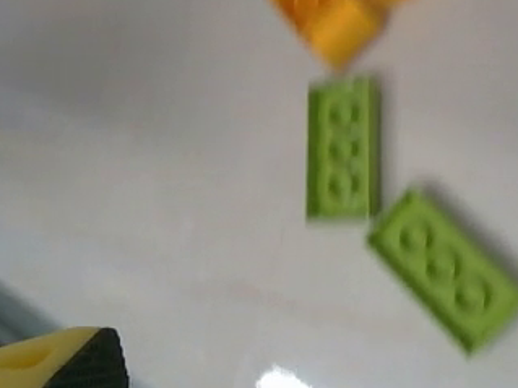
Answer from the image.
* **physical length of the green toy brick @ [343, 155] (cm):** 6.3
